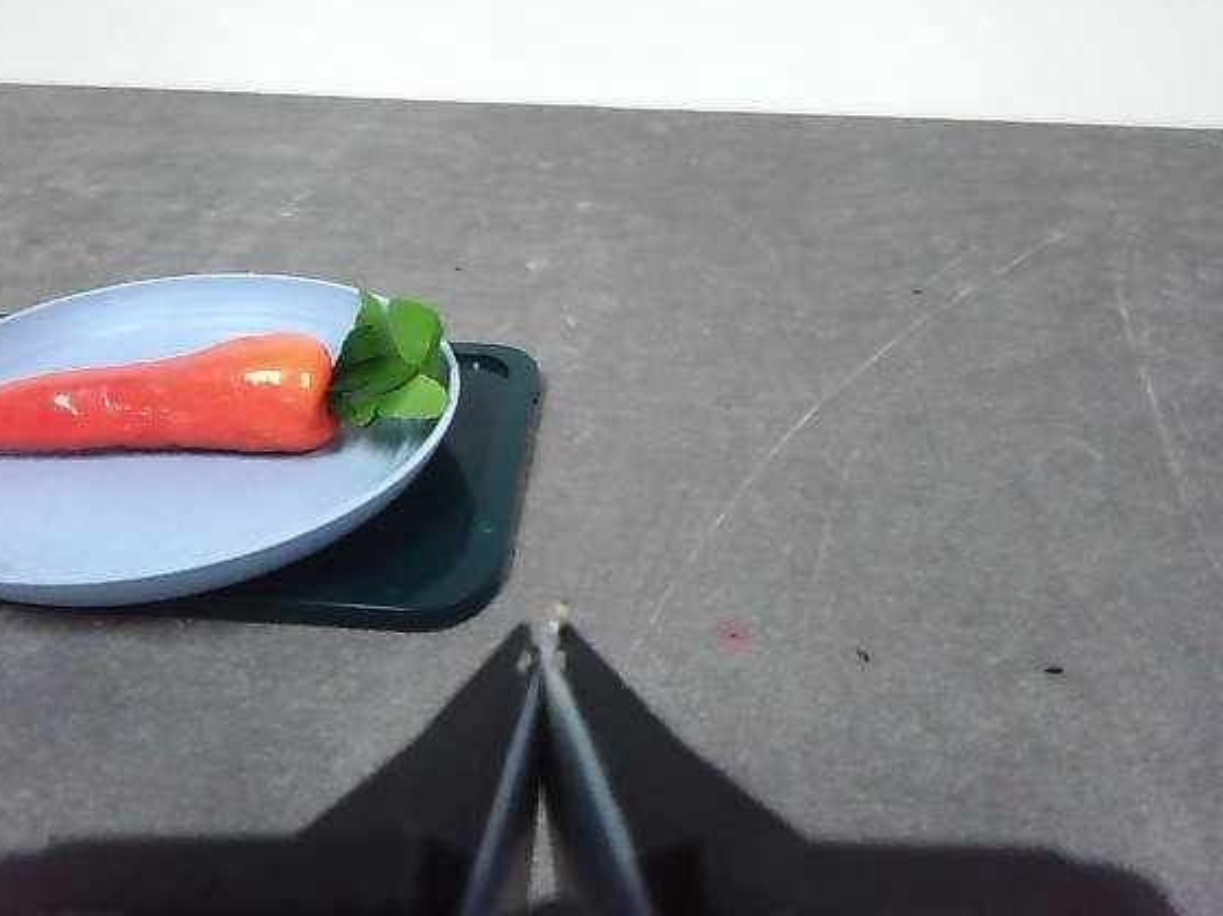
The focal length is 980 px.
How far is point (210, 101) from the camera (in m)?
0.736
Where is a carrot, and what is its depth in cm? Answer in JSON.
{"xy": [271, 391], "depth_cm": 33.1}
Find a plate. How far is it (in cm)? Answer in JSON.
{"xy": [120, 526], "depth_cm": 32.1}
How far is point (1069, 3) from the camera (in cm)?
65.3
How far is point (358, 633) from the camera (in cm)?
29.5
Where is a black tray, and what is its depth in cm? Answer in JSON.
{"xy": [426, 565], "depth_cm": 30.9}
